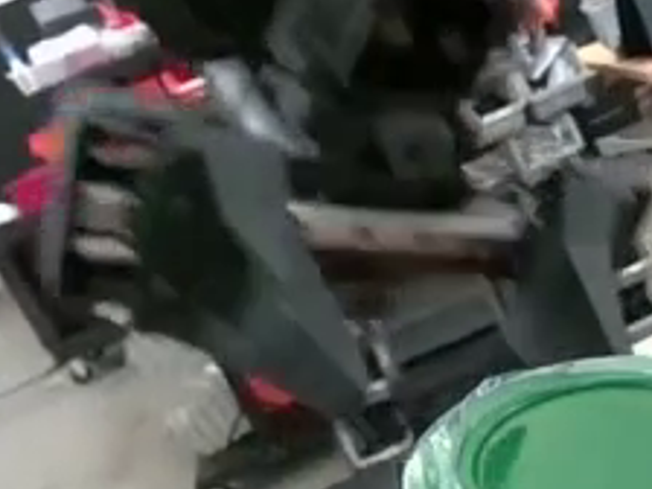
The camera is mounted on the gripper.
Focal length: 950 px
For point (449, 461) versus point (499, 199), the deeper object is point (499, 199).
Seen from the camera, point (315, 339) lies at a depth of 9 in.
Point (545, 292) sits 11 in from the camera.
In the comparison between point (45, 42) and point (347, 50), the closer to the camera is point (347, 50).
